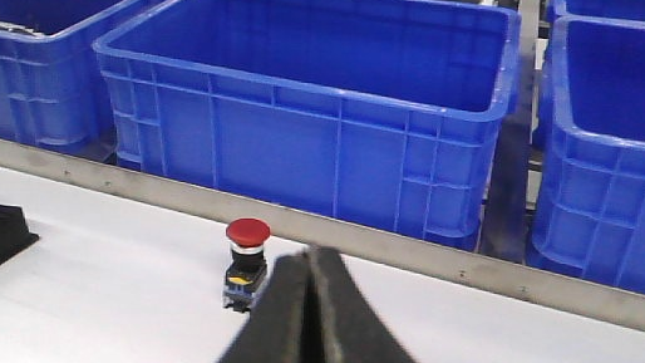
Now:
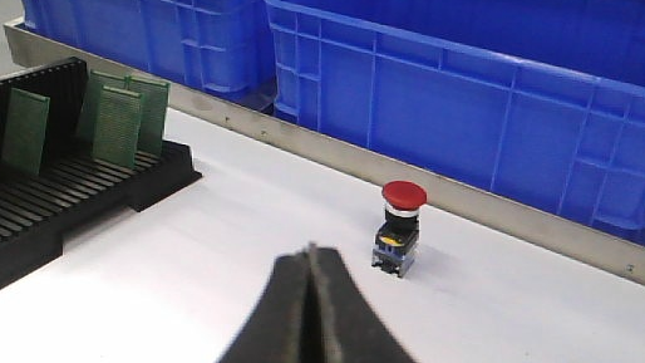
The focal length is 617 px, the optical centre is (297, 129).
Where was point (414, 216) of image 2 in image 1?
[260, 252]
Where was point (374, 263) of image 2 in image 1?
[226, 304]
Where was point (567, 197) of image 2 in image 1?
[401, 215]
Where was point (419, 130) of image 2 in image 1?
[262, 165]
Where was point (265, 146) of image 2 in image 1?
[109, 197]
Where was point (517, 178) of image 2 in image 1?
[356, 202]
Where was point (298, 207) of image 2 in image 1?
[146, 258]
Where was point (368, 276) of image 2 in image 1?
[221, 319]
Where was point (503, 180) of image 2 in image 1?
[344, 205]
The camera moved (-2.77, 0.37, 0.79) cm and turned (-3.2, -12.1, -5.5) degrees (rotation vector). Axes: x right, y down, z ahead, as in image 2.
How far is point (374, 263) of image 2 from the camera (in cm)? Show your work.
Match in image 1: (226, 304)
Lens distortion: small
Corrected for the turn = (226, 304) rotated by (3.2, 12.1, 5.5) degrees = (342, 265)
Disparity in x = 342 - 374 = -32 px
Pixels from centre = 342 - 297 = 45 px
Depth = (focal length * move right - pixels from centre * move ahead) / disparity = (617 * (-2.77) - 45 * 0.79) / (-32) = (-1709.09 - 35.55) / (-32) = -1744.64 / (-32) = 54.5 cm
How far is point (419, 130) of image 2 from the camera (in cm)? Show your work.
Match in image 1: (262, 165)
Lens distortion: small
Corrected for the turn = (262, 165) rotated by (3.2, 12.1, 5.5) degrees = (391, 133)
Disparity in x = 391 - 419 = -28 px
Pixels from centre = 391 - 297 = 94 px
Depth = (focal length * move right - pixels from centre * move ahead) / disparity = (617 * (-2.77) - 94 * 0.79) / (-28) = (-1709.09 - 74.26) / (-28) = -1783.35 / (-28) = 63.7 cm
